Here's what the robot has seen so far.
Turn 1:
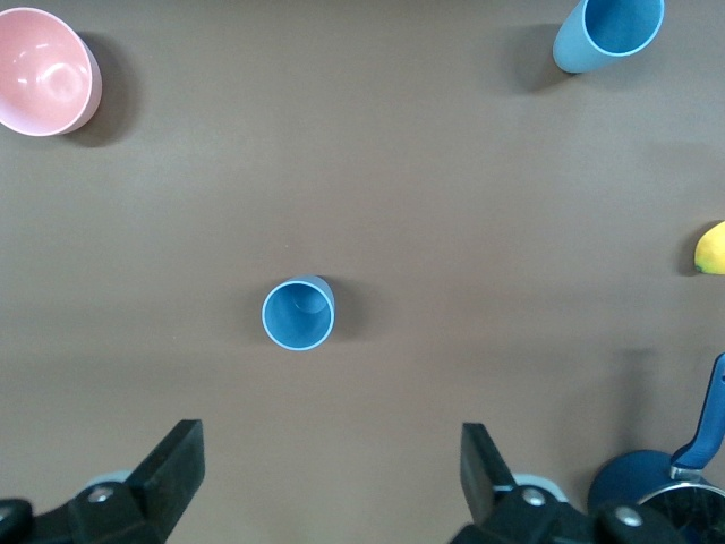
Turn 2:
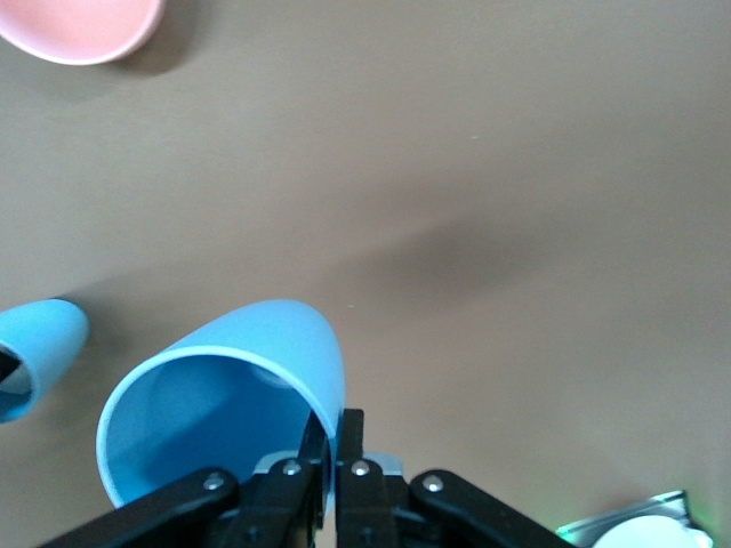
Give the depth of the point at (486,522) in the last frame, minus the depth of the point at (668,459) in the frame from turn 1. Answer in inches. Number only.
-19.1
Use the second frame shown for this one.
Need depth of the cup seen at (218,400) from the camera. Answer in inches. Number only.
8.4
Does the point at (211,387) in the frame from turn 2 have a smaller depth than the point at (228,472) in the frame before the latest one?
Yes
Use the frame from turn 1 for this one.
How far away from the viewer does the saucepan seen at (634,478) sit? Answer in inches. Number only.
22.2
